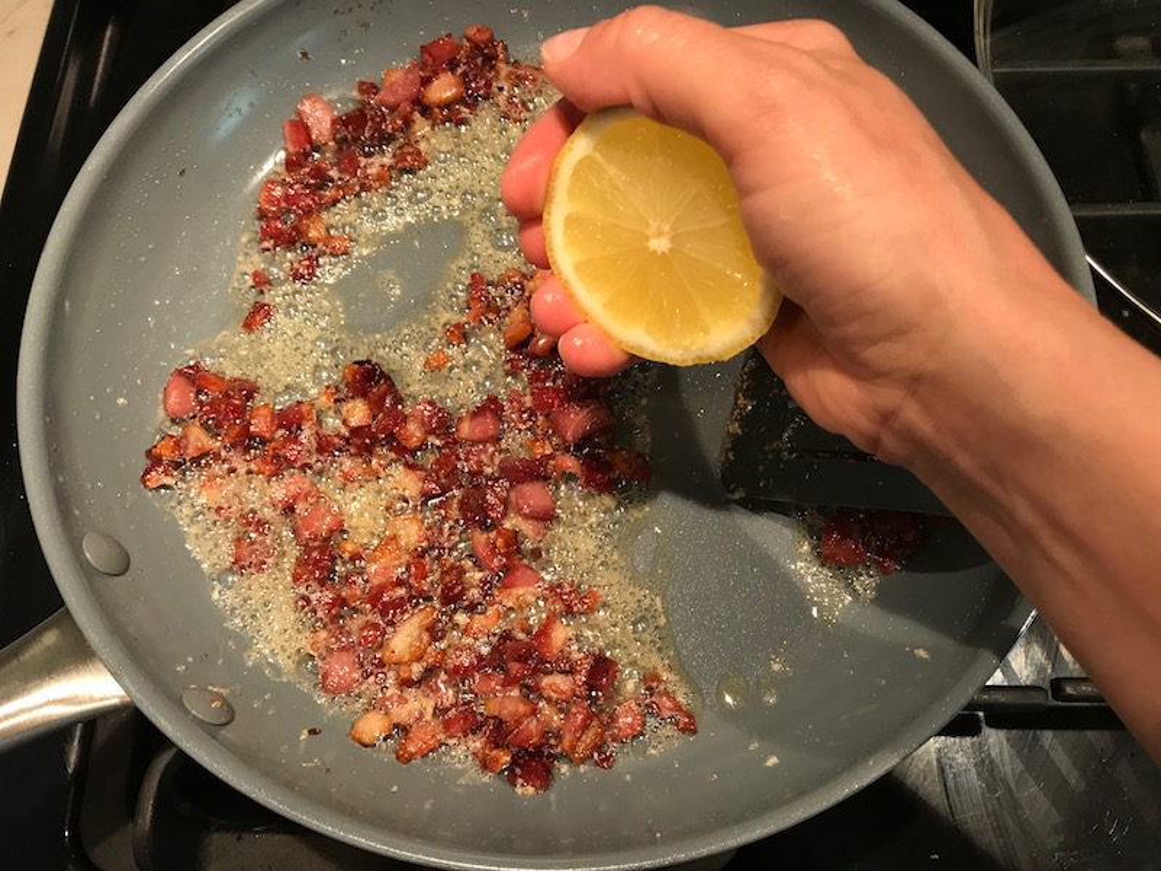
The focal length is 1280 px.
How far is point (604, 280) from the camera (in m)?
0.286
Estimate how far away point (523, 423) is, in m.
0.333
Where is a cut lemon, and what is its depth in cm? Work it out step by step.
Location: (655, 241)
Edges: (579, 128), (730, 354)
Size in the image = sqrt((730 - 579)**2 + (354 - 128)**2) = 272 px
Physical size ~ 6.0 cm
Distance from the camera = focal length * physical size / size in the image = 1280 * 6.0 / 272 = 28.2 cm
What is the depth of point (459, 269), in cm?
34.7
